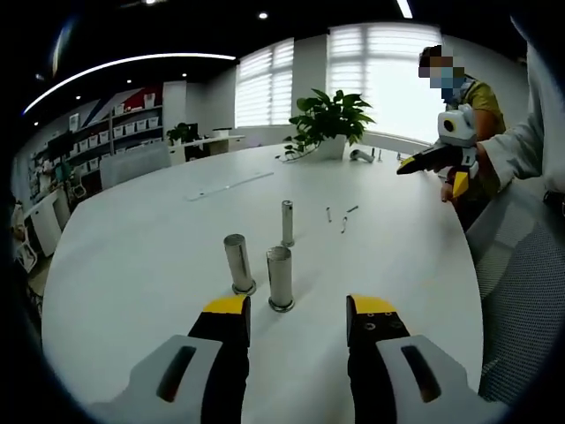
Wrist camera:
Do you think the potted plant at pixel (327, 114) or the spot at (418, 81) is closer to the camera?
The potted plant at pixel (327, 114), it seems.
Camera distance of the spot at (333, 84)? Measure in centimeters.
Close to 219.4 cm.
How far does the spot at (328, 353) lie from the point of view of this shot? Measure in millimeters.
It's about 118 mm away.
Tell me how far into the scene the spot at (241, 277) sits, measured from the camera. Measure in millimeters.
Its depth is about 166 mm.
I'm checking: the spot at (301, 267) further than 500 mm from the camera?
no
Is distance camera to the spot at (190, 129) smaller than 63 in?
no
